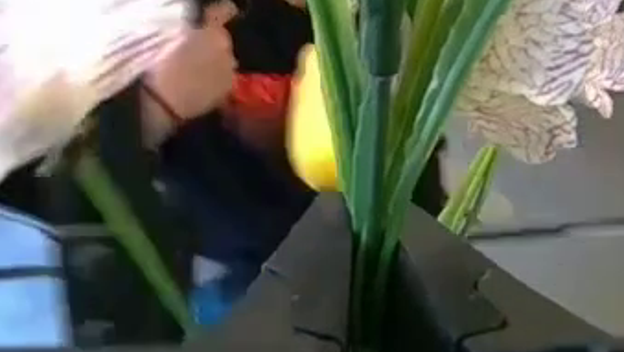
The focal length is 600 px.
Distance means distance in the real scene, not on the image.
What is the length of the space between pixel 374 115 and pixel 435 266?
25 mm

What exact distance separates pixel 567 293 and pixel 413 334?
2164 millimetres

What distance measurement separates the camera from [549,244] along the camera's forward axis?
231.5 centimetres

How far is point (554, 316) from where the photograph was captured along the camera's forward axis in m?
0.066

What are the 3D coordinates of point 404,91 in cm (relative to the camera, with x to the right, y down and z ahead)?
(1.4, -1.3, 9.0)

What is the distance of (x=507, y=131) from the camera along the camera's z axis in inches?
4.15

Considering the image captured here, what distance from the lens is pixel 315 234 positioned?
3.38 inches

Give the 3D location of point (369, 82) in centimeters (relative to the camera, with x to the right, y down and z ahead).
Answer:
(0.8, -1.4, 8.9)

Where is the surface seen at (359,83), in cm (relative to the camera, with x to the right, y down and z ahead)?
(0.7, -1.4, 9.1)

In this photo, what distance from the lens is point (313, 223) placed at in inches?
3.55

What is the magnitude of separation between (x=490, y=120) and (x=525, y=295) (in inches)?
1.68

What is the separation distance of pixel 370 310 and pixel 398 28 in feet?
0.136

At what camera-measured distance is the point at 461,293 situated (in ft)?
0.229

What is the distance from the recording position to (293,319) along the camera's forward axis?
0.207 feet

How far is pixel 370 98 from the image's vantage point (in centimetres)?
8.9

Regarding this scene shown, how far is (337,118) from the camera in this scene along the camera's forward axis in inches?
3.67
